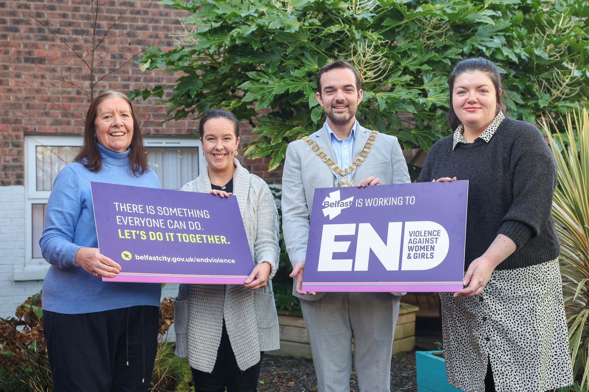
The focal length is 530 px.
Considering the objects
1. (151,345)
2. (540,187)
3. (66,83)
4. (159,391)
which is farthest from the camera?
(66,83)

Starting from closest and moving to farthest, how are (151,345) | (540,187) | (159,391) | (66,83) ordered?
(540,187) → (151,345) → (159,391) → (66,83)

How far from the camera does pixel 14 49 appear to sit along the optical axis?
579 cm

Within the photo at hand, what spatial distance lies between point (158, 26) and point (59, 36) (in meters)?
1.08

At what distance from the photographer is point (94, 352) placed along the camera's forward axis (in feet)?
7.69

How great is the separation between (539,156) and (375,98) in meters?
2.57

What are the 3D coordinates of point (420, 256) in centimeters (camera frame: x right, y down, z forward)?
(53, 26, 226)

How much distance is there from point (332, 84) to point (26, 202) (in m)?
4.65

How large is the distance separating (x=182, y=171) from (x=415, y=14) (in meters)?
3.46

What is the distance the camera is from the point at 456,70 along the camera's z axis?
7.78 ft

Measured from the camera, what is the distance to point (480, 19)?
441 cm

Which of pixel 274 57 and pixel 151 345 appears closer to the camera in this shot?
pixel 151 345

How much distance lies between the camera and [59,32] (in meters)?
5.89

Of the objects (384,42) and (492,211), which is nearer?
(492,211)

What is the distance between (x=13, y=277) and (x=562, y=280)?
532 cm

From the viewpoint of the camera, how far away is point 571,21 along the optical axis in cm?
489

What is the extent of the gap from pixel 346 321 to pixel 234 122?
1163 mm

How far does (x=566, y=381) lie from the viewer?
2273 millimetres

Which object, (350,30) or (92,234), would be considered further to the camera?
(350,30)

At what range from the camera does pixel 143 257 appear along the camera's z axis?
7.82ft

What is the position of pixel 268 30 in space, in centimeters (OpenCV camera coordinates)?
(-22, -138, 441)

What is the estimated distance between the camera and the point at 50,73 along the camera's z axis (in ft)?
19.3

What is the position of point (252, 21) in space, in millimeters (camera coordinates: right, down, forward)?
(-343, -1423, 4340)
